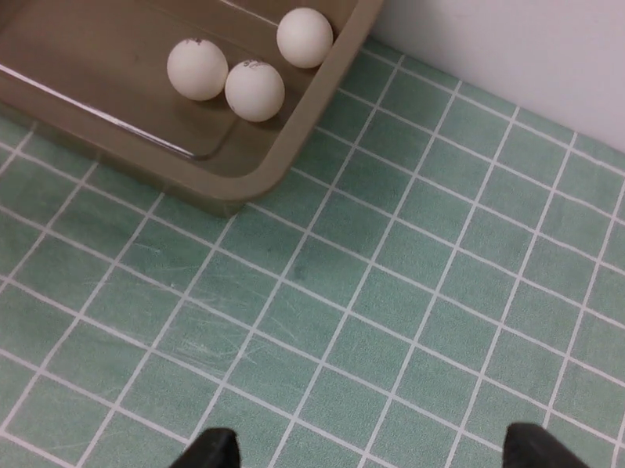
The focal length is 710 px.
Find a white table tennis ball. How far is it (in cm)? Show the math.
Location: (196, 61)
Opposite edges: (197, 38), (197, 100)
Apparent size = 100 - 38 = 62 px
True size ≈ 3.9 cm
Distance = focal length * true size / apparent size = 710 * 3.9 / 62 = 44.7 cm
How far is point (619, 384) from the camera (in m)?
0.466
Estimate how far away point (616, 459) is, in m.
0.446
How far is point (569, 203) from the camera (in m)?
0.515
